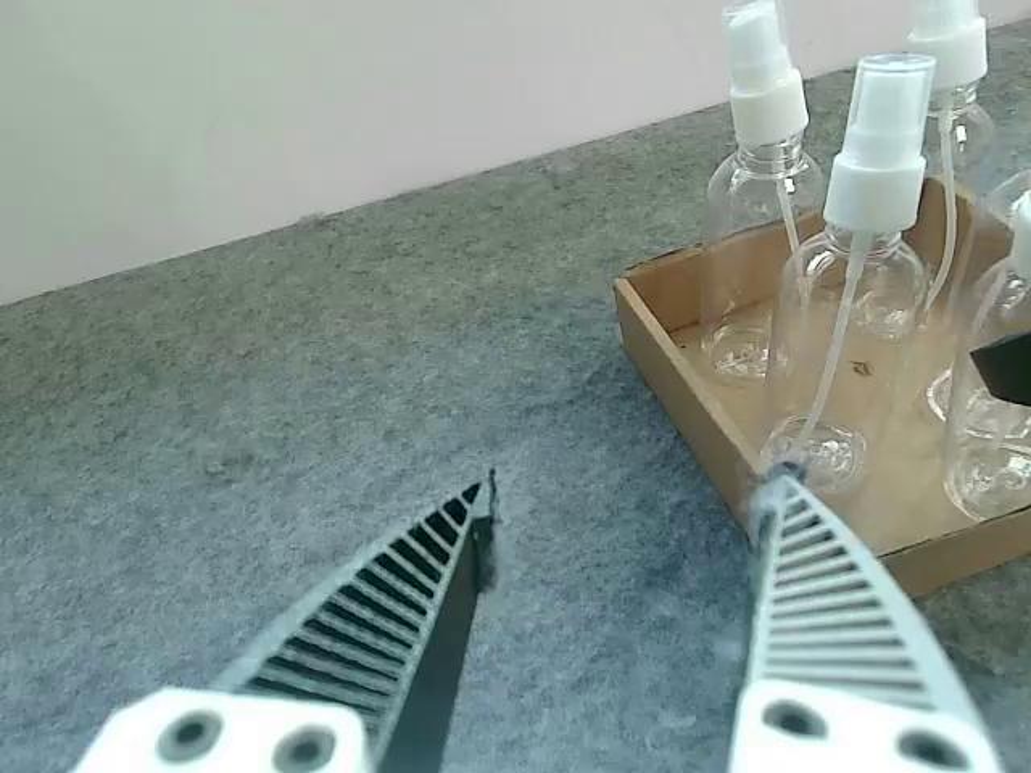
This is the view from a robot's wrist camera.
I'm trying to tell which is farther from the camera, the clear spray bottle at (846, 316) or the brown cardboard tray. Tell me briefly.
Farther: the brown cardboard tray

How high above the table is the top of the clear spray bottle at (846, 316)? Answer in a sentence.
Its top is 145 millimetres up.

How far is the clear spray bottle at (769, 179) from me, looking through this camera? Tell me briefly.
244 millimetres, roughly.

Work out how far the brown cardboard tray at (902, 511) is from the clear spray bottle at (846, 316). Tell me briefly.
Looks like 85 millimetres.

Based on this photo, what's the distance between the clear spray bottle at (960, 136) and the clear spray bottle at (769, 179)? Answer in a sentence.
I get 71 millimetres.

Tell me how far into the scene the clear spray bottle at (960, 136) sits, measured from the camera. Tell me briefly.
About 252 millimetres.

